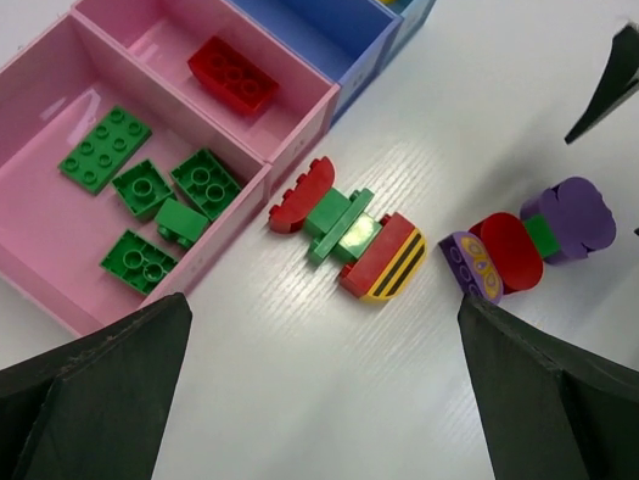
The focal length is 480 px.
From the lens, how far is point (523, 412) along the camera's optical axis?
9.6 centimetres

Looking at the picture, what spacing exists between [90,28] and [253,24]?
0.338ft

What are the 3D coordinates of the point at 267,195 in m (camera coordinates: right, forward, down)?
(-0.038, 0.349, -0.032)

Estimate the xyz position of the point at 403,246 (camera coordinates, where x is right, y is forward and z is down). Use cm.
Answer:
(6.1, 34.6, 0.5)

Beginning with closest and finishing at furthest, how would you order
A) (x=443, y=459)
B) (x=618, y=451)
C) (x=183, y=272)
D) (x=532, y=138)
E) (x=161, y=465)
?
(x=618, y=451)
(x=183, y=272)
(x=161, y=465)
(x=443, y=459)
(x=532, y=138)

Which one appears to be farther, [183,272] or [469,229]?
[469,229]

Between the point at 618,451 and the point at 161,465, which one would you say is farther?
the point at 161,465

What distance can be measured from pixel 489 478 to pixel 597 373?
313mm

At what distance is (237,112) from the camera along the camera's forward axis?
37.9cm

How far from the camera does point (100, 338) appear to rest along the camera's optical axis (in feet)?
0.360

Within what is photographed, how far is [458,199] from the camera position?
0.394 m

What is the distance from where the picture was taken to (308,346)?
0.352m

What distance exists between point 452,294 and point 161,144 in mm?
253

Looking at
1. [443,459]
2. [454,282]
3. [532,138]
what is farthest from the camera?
[532,138]

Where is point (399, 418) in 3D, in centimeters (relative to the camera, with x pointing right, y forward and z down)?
(5.9, 34.7, 13.2)

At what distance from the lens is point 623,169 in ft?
1.378

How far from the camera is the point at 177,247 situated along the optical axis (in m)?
0.353

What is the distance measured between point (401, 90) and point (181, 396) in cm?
30.0

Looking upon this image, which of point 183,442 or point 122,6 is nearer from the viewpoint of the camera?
point 183,442

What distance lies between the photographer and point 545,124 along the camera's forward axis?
0.421 metres

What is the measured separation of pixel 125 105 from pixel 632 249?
1.436 feet

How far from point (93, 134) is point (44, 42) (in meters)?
0.067

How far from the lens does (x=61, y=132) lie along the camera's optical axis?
1.194ft
